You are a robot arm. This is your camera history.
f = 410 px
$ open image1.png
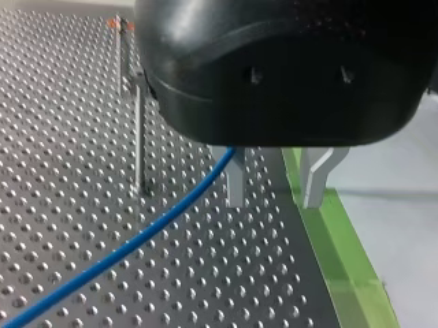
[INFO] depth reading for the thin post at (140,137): 365 mm.
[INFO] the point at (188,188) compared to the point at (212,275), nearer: The point at (212,275).
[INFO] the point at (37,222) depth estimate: 363 mm.
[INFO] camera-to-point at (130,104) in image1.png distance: 513 mm.
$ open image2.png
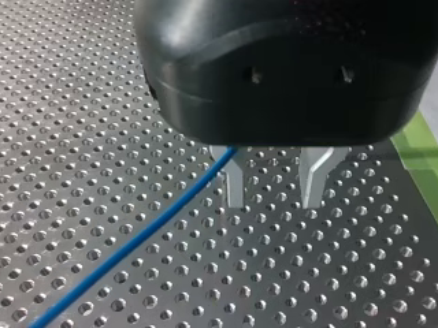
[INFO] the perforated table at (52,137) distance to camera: 387 mm.
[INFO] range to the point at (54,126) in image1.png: 460 mm.
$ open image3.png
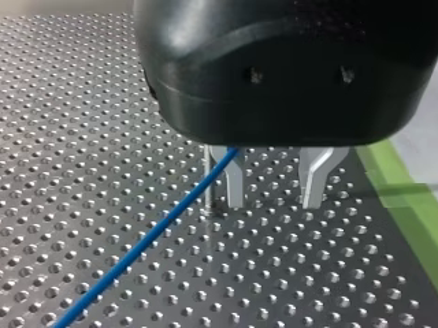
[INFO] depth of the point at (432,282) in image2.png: 273 mm.
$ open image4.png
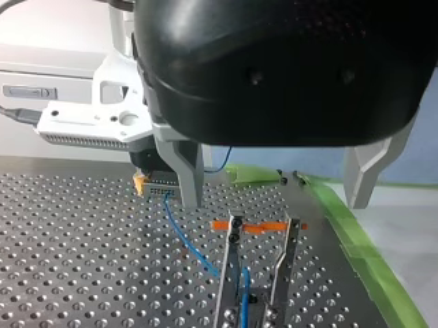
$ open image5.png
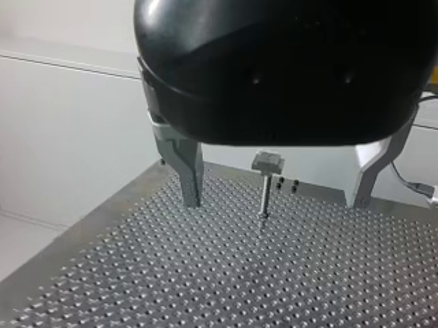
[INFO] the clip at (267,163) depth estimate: 600 mm.
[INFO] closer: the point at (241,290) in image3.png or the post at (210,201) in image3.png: The point at (241,290) in image3.png.
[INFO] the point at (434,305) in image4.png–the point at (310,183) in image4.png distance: 277 mm.
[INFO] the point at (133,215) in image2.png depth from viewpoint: 318 mm.
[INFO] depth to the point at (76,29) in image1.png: 649 mm.
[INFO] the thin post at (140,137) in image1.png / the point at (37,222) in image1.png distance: 112 mm.
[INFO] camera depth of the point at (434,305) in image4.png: 392 mm.
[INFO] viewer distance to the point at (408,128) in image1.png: 572 mm.
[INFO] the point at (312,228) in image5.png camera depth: 660 mm.
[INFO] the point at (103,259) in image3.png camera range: 315 mm.
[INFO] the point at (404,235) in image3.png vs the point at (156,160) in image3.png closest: The point at (404,235) in image3.png.
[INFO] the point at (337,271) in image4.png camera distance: 425 mm.
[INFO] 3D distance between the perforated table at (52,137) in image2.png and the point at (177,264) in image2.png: 183 mm.
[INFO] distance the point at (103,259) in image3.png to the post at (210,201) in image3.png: 93 mm.
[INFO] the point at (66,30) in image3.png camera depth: 586 mm.
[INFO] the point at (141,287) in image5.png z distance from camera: 512 mm.
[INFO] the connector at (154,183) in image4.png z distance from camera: 463 mm.
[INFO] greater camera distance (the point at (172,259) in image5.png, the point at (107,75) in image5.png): The point at (107,75) in image5.png.
